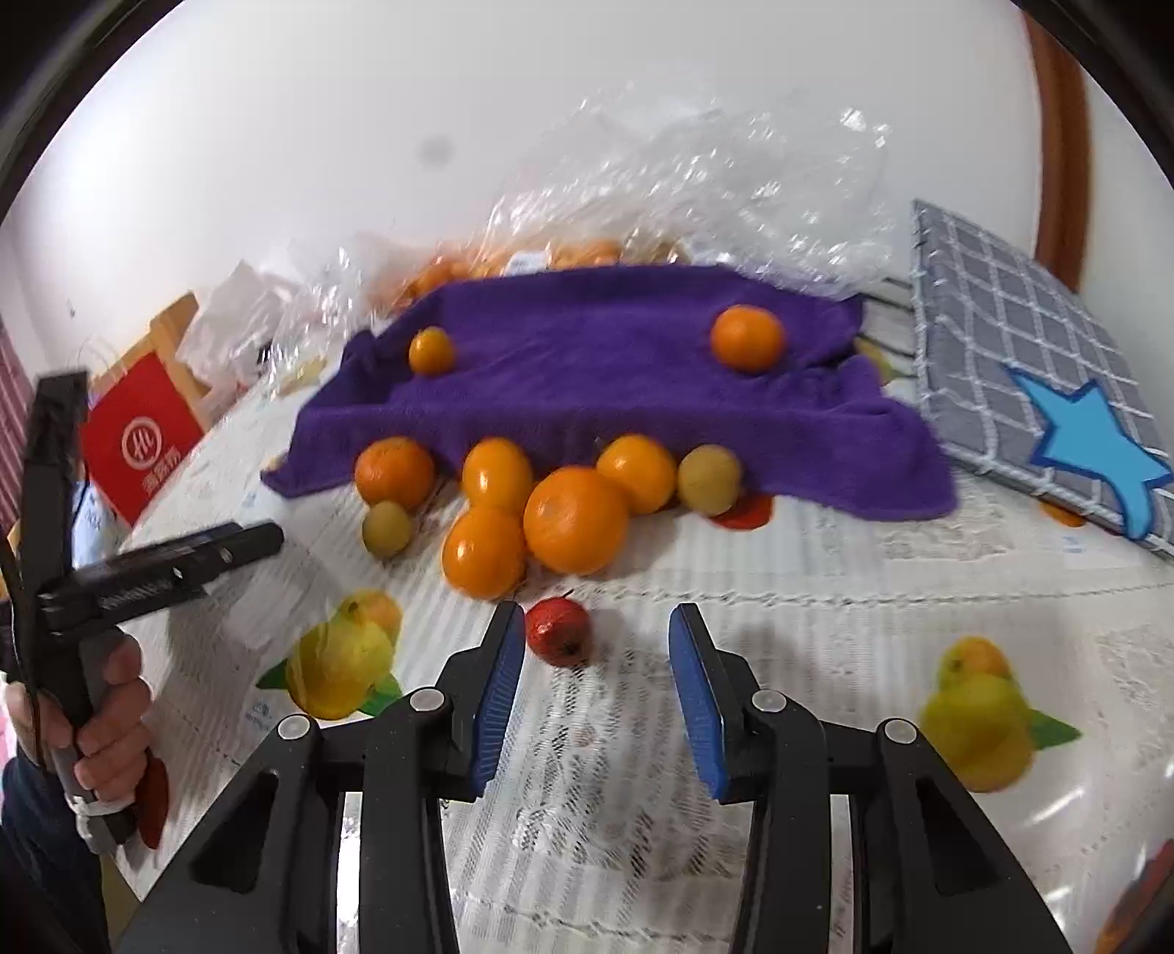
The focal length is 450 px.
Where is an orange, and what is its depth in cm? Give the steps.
Position in the image: (577, 514)
Endpoints: (535, 488), (615, 555)
Apparent size = √((615 − 535)² + (555 − 488)²) = 104 px
Physical size ≈ 3.9 cm
Distance from the camera = focal length × physical size ÷ apparent size = 450 × 3.9 ÷ 104 = 16.9 cm
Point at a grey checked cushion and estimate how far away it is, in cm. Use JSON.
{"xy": [968, 343], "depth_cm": 22.1}
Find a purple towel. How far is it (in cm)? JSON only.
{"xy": [569, 362], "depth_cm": 28.9}
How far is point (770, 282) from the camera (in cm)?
28.7
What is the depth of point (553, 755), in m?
0.126
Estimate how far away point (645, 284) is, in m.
0.333
